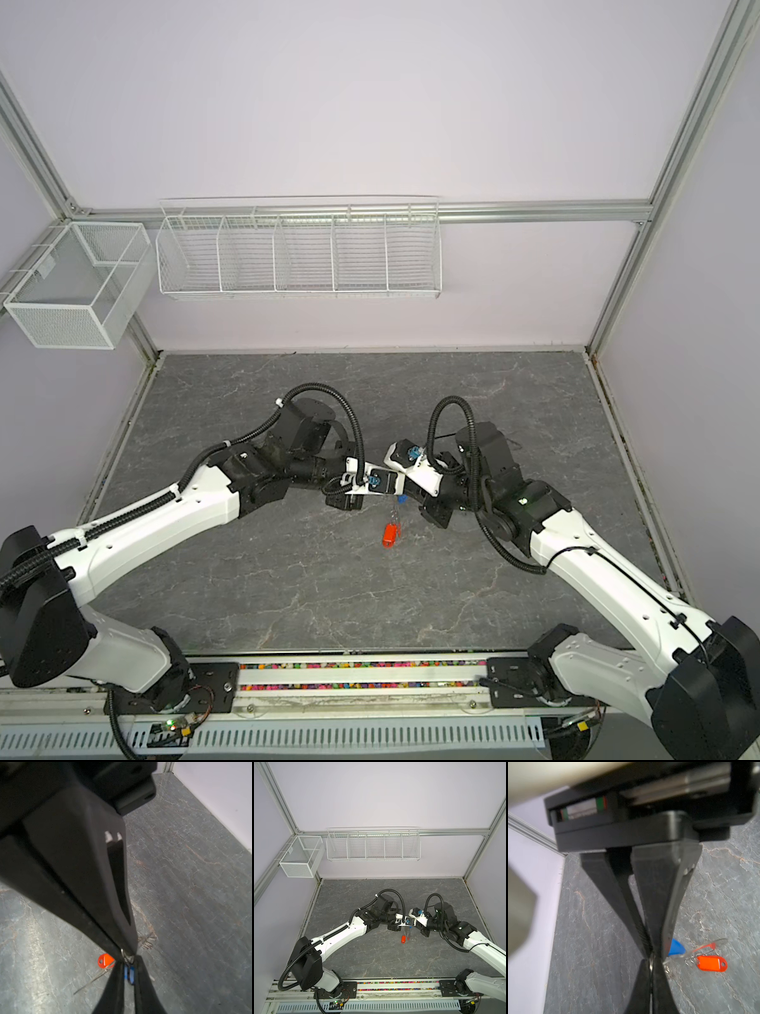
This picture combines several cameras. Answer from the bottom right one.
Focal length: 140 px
Nearer to camera: the red-tagged key at (712, 963), or the spot at pixel (563, 940)? The red-tagged key at (712, 963)
Could you estimate how far the spot at pixel (747, 856) is from the camera? No need to be exact. Roughly 250 mm
Find the distance between the spot at pixel (695, 961) and the camera. No need to be exact. Roughly 251 mm
Please determine how far apart the red-tagged key at (712, 963) and the spot at pixel (595, 812) are. No need to be exact. Roughly 270 mm
Estimate depth: the spot at pixel (595, 812). No need to be exact. Roughly 66 mm
Distance of the spot at pixel (687, 991) from the lens? No need to be exact. Roughly 244 mm
